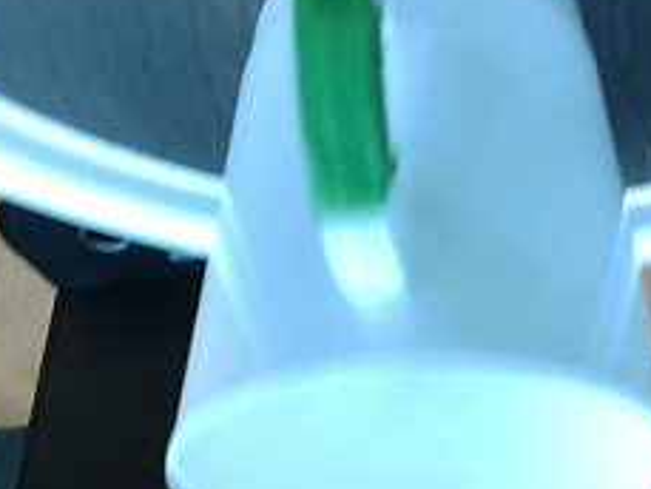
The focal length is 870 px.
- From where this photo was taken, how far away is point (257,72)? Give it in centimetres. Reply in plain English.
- 14.9 cm, roughly.
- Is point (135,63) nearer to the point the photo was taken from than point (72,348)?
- Yes.
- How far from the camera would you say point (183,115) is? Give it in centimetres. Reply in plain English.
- I'd estimate 18.8 cm.
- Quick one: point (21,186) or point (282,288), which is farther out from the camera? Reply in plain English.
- Point (21,186) is farther.
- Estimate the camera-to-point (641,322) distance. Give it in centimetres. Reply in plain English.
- Around 11.4 cm.
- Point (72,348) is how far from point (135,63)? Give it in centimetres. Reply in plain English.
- I'd say 39.4 cm.
